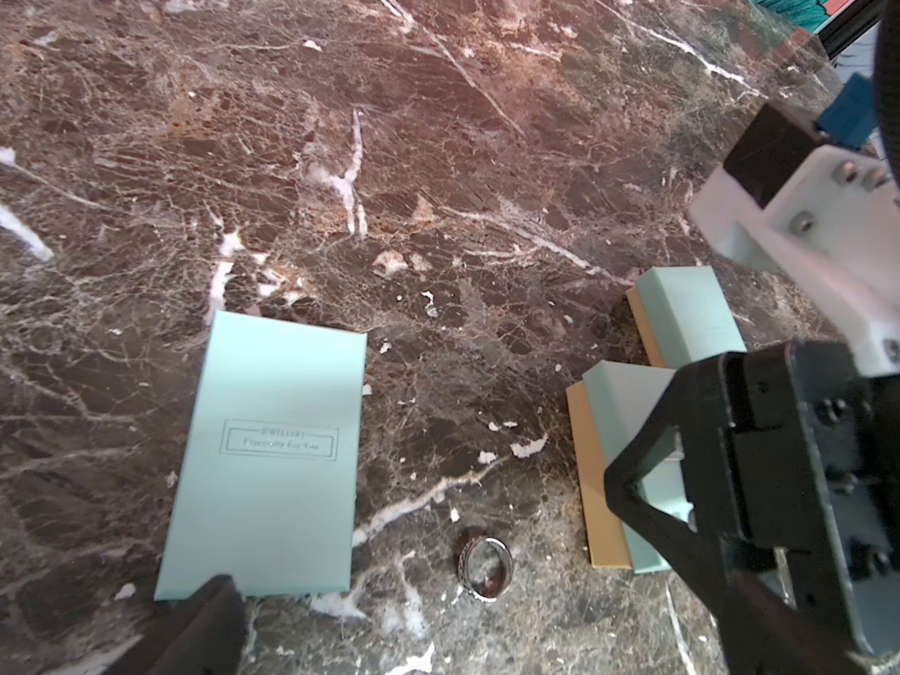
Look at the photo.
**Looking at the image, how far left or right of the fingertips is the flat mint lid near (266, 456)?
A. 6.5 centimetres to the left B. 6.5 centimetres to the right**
A.

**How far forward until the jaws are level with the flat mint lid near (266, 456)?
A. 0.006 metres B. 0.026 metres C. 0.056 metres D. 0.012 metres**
C.

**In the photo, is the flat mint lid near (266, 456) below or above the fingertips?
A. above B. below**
A.

